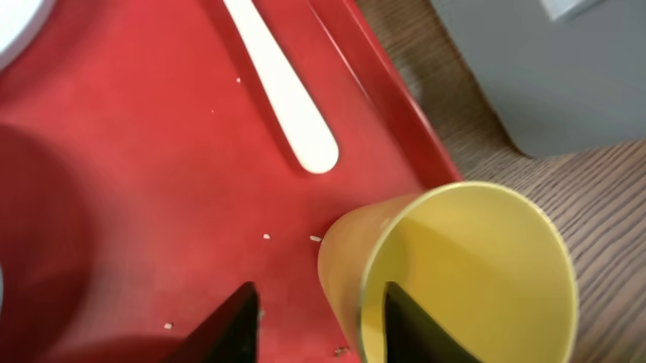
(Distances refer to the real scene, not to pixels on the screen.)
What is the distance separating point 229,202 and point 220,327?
98mm

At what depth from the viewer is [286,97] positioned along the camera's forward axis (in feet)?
0.529

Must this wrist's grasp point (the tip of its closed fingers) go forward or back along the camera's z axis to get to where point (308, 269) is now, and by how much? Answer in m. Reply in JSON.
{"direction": "forward", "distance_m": 0.072}

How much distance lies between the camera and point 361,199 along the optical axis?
0.177 meters

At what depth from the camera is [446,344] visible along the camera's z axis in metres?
0.061

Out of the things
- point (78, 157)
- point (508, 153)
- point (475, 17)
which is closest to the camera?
point (78, 157)

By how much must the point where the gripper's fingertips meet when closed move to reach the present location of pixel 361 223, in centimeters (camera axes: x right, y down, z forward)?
(1.5, -1.9, 2.6)

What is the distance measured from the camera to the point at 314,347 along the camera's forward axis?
0.167 meters

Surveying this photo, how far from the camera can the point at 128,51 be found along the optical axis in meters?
0.151

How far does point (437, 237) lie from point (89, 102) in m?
0.171

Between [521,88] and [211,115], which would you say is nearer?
[211,115]

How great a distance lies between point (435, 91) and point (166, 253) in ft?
0.566

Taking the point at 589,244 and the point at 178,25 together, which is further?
the point at 589,244

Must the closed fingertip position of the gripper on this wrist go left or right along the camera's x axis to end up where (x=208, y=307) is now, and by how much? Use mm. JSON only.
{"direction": "left", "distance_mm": 54}

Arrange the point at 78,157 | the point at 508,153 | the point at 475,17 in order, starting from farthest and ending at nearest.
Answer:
the point at 508,153 → the point at 475,17 → the point at 78,157

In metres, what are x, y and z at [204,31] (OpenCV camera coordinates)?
(-0.059, -0.074, 0.160)

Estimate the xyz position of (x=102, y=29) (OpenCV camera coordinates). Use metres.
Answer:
(-0.101, -0.070, 0.149)

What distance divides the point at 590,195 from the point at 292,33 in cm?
22.8

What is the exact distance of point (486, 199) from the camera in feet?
0.359

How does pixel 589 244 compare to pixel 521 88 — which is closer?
pixel 521 88

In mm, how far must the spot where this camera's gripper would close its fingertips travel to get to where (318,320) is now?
81

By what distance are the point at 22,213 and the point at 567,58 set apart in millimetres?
256

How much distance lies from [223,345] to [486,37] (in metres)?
0.198

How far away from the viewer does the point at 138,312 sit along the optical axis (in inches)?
5.77

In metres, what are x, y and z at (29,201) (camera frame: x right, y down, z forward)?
(-0.125, 0.008, 0.138)

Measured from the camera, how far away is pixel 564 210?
21.9 centimetres

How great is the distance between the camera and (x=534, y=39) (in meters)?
0.163
